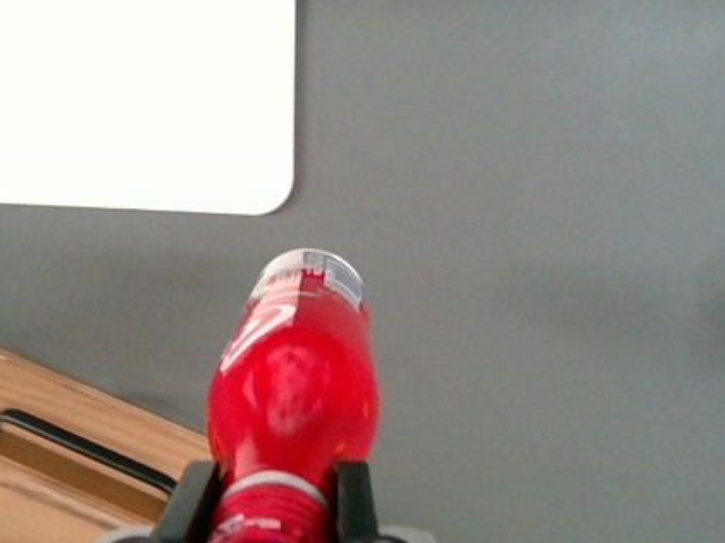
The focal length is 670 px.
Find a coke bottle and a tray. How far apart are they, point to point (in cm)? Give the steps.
Coke bottle: at (293, 393), depth ≈ 16.2 cm
Tray: at (80, 30), depth ≈ 55.3 cm
Offset in the image plane ≈ 29.8 cm
Depth offset = 55.3 - 16.2 = 39.1 cm
Straight-line distance = √(offset in the image plane² + depth offset²) = √(29.8² + 39.1²) = 49.2 cm
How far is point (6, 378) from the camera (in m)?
0.61
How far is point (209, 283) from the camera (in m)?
0.61
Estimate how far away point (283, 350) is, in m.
0.17
